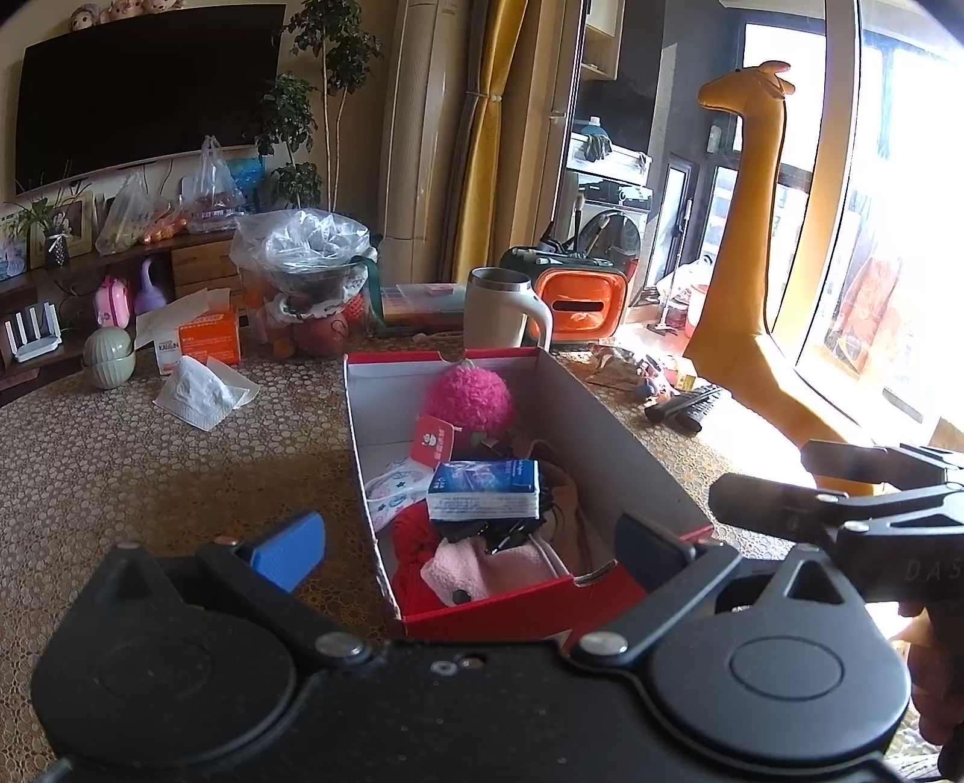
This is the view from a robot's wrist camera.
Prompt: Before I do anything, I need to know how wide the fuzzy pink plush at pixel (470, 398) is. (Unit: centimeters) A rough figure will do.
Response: 8

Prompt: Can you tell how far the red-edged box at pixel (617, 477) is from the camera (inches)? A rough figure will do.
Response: 14

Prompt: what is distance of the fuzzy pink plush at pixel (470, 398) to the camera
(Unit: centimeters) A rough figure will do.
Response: 40

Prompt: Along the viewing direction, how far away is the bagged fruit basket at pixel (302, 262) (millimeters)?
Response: 521

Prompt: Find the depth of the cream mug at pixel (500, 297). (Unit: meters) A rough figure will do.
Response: 0.59

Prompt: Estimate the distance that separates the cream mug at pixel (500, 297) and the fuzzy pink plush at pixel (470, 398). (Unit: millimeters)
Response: 235

